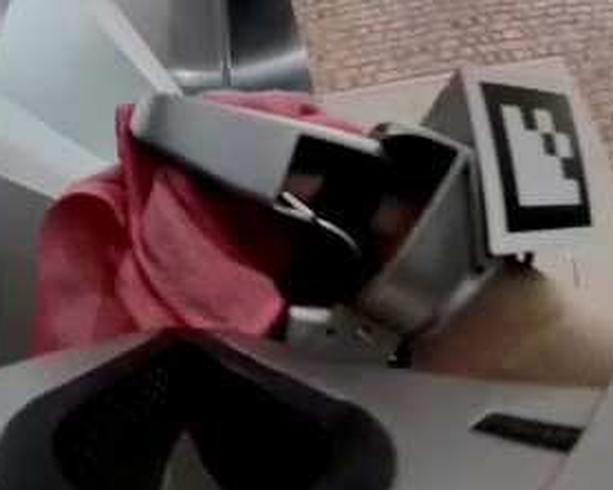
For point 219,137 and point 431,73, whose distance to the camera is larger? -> Point 431,73 is the more distant one.
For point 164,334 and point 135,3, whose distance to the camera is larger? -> Point 135,3 is the more distant one.
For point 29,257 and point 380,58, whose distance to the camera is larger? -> Point 380,58 is the more distant one.
